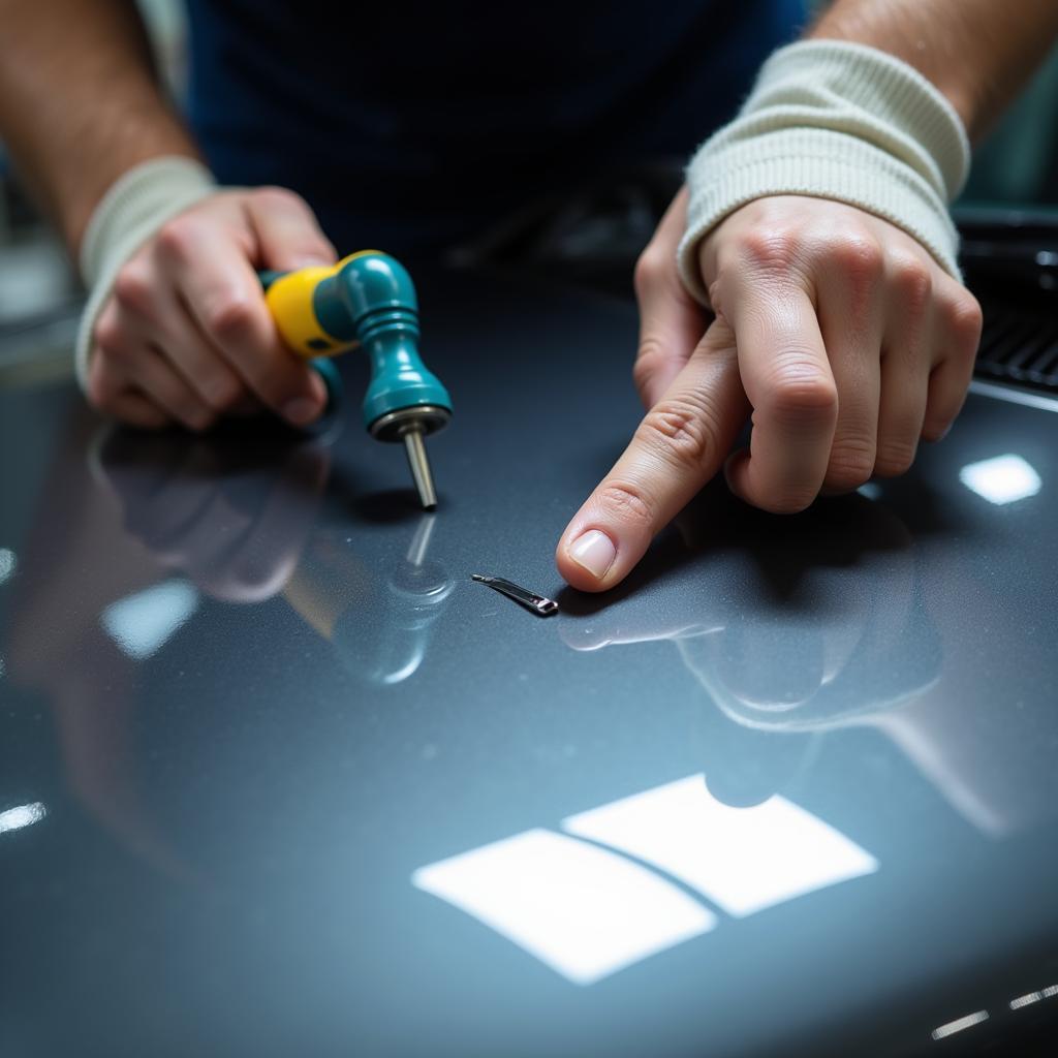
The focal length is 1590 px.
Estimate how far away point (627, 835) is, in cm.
34.2
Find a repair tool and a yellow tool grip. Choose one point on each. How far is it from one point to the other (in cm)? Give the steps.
Repair tool: pixel (381, 333), depth ~ 49.5 cm
Yellow tool grip: pixel (303, 311), depth ~ 52.3 cm
Offset in the image plane ~ 3.0 cm
Depth offset = 52.3 - 49.5 = 2.8 cm
Total distance = sqrt(offset in the image plane**2 + depth offset**2) = sqrt(3.0**2 + 2.8**2) = 4.1 cm
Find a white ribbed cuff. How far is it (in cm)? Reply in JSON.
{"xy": [834, 148], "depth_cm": 47.9}
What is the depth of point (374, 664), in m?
0.398
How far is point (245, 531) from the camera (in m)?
0.482
